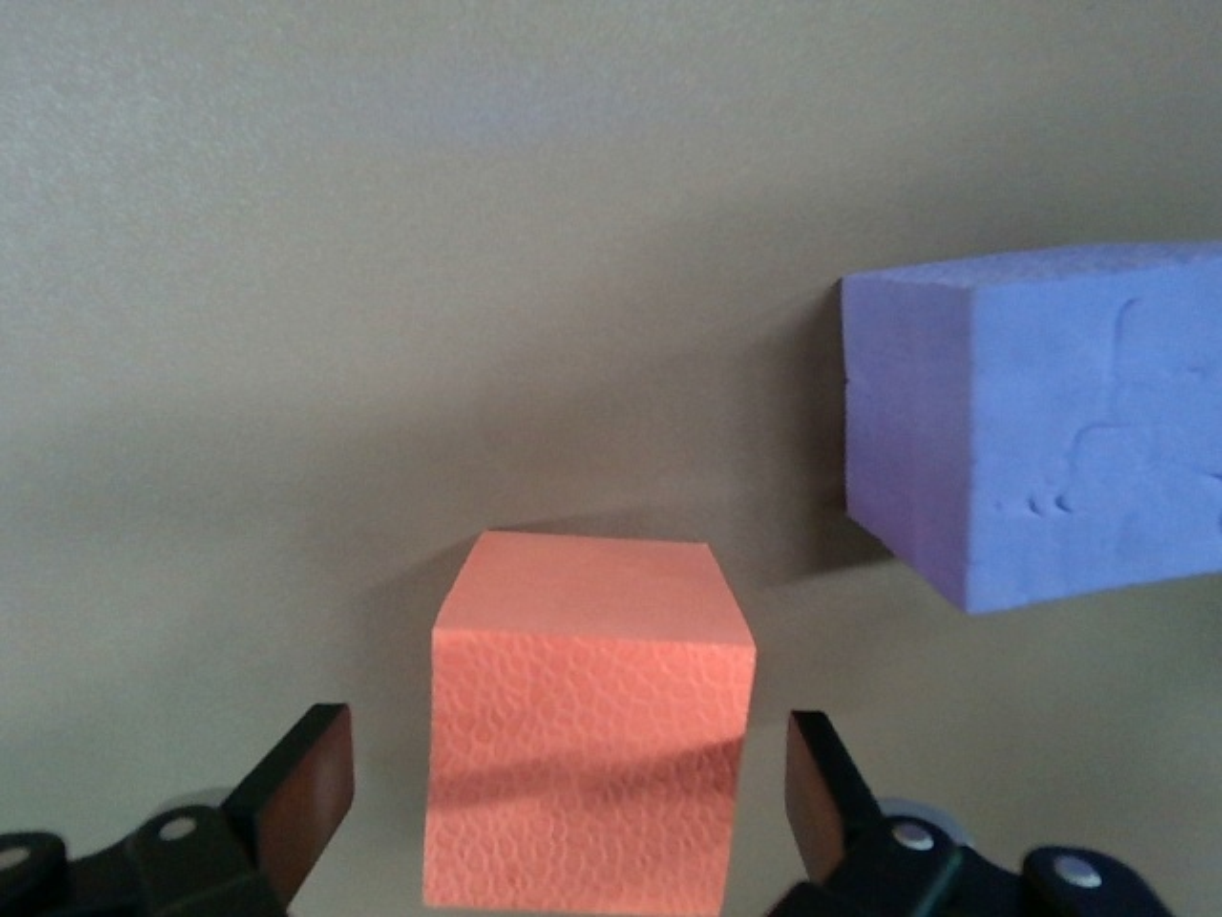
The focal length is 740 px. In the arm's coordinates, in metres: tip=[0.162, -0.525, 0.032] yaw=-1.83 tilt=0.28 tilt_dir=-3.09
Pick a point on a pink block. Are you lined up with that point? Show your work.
Pink block: at (596, 658)
Going straight down, the gripper lands at: (570, 746)
Gap right in the image: about 0.006 m
Gap up in the image: about 0.041 m
Image right, in the arm's axes = (cos(yaw), sin(yaw)) = (cos(-1.83), sin(-1.83)) = (-0.256, -0.967)
Image up, in the arm's axes = (-sin(yaw), cos(yaw)) = (0.967, -0.256)
Move = gap right * image right + gap up * image up = 0.006 * (-0.256, -0.967) + 0.041 * (0.967, -0.256) = (0.038, -0.016) m
Goal = tip + move = (0.162, -0.525) + (0.038, -0.016) = (0.200, -0.541) m
Length of the move = sqrt(0.038^2 + (-0.016)^2) = 0.041 m
Lined up (within 0.02 m)? 0.041 >= 0.02, so no
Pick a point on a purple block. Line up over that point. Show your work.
Purple block: at (1037, 390)
Going straight down, the gripper lands at: (570, 746)
Gap right in the image: about 0.083 m
Gap up in the image: about 0.082 m
Image right, in the arm's axes = (cos(yaw), sin(yaw)) = (cos(-1.83), sin(-1.83)) = (-0.256, -0.967)
Image up, in the arm's axes = (-sin(yaw), cos(yaw)) = (0.967, -0.256)
Move = gap right * image right + gap up * image up = 0.083 * (-0.256, -0.967) + 0.082 * (0.967, -0.256) = (0.058, -0.101) m
Goal = tip + move = (0.162, -0.525) + (0.058, -0.101) = (0.220, -0.626) m
Length of the move = sqrt(0.058^2 + (-0.101)^2) = 0.116 m
Lined up before the move (within 0.02 m)? 0.116 >= 0.02, so no
